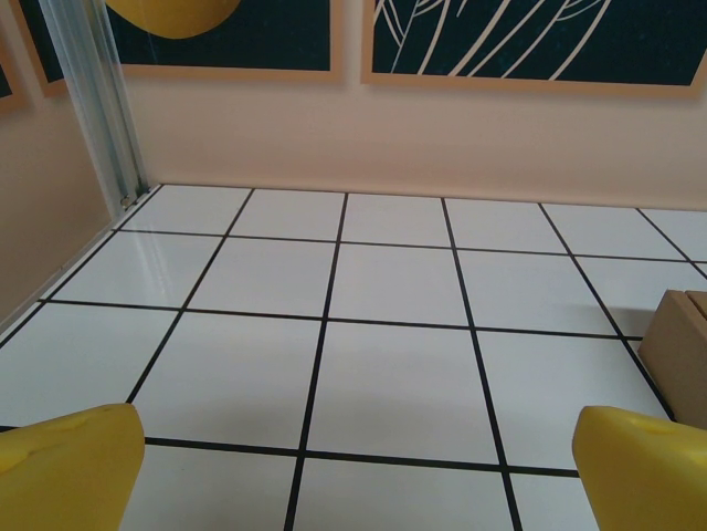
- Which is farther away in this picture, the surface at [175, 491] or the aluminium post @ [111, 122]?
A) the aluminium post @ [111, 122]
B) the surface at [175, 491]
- A) the aluminium post @ [111, 122]
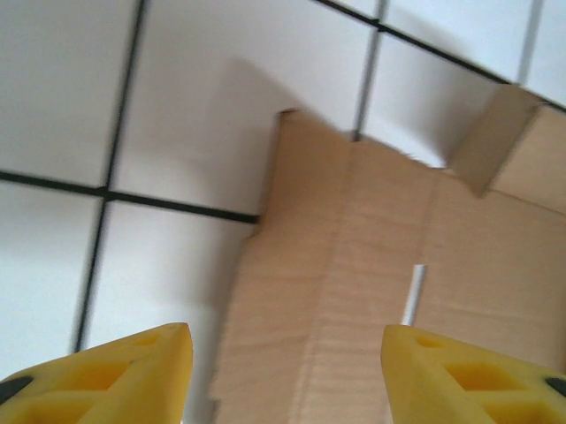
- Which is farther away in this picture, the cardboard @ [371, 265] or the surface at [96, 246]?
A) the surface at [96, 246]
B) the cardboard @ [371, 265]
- B) the cardboard @ [371, 265]
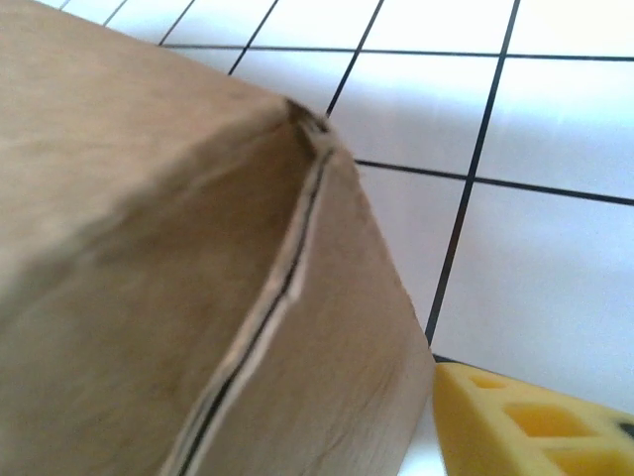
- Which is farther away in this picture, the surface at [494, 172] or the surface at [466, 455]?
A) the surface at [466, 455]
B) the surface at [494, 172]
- B) the surface at [494, 172]
